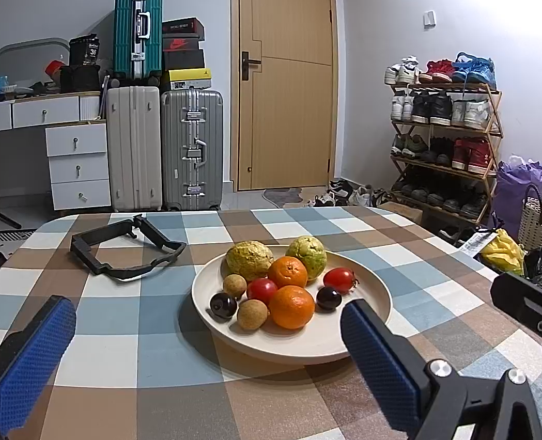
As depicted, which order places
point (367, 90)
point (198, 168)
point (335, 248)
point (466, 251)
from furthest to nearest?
point (367, 90), point (198, 168), point (466, 251), point (335, 248)

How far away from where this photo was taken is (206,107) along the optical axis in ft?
6.647

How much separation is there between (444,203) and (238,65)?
1966 mm

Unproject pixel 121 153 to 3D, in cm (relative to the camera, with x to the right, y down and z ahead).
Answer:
(-97.7, -44.2, 190.3)

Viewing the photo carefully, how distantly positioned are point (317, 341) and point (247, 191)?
2634mm

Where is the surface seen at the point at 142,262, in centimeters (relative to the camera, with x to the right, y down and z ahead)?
(-18.5, 6.3, 43.3)

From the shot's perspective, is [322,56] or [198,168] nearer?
[198,168]

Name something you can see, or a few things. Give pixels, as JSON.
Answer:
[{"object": "cream plate", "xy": [368, 295]}]

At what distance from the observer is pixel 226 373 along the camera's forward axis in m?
0.254

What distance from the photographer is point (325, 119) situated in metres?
3.011

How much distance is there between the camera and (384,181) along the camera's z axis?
266.4 centimetres

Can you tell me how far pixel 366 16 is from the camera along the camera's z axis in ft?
8.233

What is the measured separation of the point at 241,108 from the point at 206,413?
2683 mm

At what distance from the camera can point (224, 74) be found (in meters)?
2.485

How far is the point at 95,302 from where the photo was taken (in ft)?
1.051

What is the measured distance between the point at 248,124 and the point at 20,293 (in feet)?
8.503

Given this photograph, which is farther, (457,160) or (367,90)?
(367,90)

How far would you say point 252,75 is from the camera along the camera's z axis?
101.67 inches
